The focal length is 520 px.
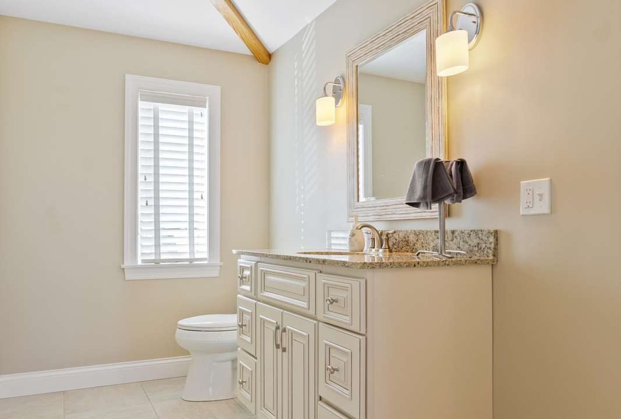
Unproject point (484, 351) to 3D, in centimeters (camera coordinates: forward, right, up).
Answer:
(177, 60, -49)

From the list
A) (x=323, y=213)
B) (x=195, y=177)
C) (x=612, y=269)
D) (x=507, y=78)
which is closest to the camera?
(x=612, y=269)

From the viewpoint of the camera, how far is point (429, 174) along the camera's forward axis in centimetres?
182

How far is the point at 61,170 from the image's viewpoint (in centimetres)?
319

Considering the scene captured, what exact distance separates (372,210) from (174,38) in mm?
1948

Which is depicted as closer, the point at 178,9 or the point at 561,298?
the point at 561,298

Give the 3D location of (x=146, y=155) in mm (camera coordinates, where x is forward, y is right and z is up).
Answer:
(3416, -1087, 356)

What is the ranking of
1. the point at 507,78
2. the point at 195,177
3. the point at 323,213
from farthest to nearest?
the point at 195,177 > the point at 323,213 > the point at 507,78

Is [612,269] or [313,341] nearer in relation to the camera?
[612,269]

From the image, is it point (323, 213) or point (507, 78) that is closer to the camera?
point (507, 78)

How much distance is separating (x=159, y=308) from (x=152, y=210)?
0.65 m

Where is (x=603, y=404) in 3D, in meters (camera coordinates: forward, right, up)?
(1.42, 0.81, -0.54)

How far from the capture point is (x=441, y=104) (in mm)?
2043

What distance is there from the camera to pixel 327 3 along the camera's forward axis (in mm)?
2932

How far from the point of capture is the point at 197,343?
2.92 metres

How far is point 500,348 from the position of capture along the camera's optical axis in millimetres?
1756

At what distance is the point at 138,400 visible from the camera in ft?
9.76

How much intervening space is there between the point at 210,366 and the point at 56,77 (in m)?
2.00

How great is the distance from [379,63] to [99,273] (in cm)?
216

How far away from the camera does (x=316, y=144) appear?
3092 millimetres

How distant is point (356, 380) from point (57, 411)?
6.57 feet

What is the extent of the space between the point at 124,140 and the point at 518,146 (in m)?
2.52

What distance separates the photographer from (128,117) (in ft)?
11.0
